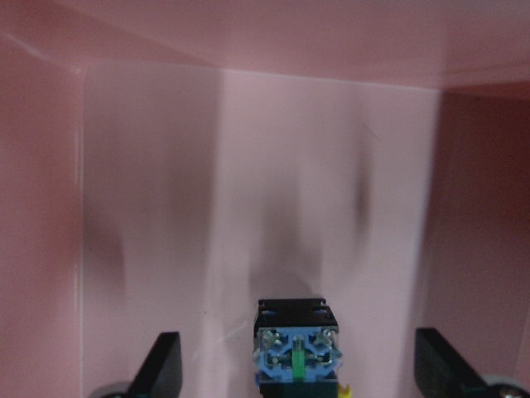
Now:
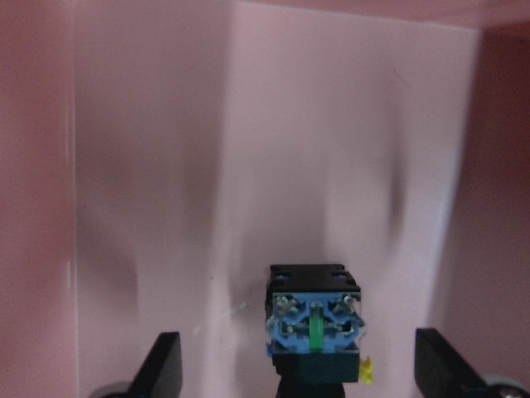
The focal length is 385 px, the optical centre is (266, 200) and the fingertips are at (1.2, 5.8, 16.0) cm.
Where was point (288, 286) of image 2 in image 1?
[272, 321]
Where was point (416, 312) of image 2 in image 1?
[392, 341]
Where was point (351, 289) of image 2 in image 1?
[329, 323]
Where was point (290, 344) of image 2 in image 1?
[275, 374]
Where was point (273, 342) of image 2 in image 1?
[260, 372]
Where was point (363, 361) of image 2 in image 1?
[343, 389]
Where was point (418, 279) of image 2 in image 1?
[394, 310]
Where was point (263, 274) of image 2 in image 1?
[252, 307]
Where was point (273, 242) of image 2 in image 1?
[261, 278]
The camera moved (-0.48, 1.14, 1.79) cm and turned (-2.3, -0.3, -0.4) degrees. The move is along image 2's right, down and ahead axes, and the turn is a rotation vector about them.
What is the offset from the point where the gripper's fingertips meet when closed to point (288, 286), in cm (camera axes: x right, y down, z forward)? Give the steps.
In image 1: (272, 321)
Lens distortion: small
Without the rotation = (272, 321) rotated by (2.3, 0.3, 0.4) degrees = (273, 304)
Parallax in y = 304 - 286 = 18 px
Pixels from centre = 304 - 200 = 104 px
Depth = (focal length * move down - pixels from centre * move ahead) / parallax = (385 * 1.14 - 104 * 1.79) / 18 = (438.9 - 186.16) / 18 = 252.74 / 18 = 14.0 cm
Right of the camera = (x - centre x) * depth / focal length = (288 - 266) * 14.0 / 385 = 0.8 cm
Down from the camera = (y - centre y) * depth / focal length = (286 - 200) * 14.0 / 385 = 3.1 cm
Offset = (right, down, depth) - fingertips = (0.8, 3.1, 14.0) - (1.2, 5.8, 16.0) = (-0.4, -2.7, -2.0) cm
Would the fingertips close on that exact spot? no
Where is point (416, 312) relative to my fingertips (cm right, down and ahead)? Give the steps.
In image 1: (392, 341)
Lens distortion: small
Without the rotation = (392, 341) rotated by (2.3, 0.3, 0.4) degrees = (392, 325)
Parallax in x = 392 - 416 = -24 px
Pixels from centre = 392 - 266 = 126 px
Depth = (focal length * move right - pixels from centre * move ahead) / parallax = (385 * (-0.48) - 126 * 1.79) / (-24) = (-184.8 - 225.54) / (-24) = -410.34 / (-24) = 17.1 cm
Right of the camera = (x - centre x) * depth / focal length = (416 - 266) * 17.1 / 385 = 6.7 cm
Down from the camera = (y - centre y) * depth / focal length = (312 - 200) * 17.1 / 385 = 5.0 cm
Offset = (right, down, depth) - fingertips = (6.7, 5.0, 17.1) - (1.2, 5.8, 16.0) = (5.5, -0.8, 1.1) cm
Would the fingertips close on that exact spot? no
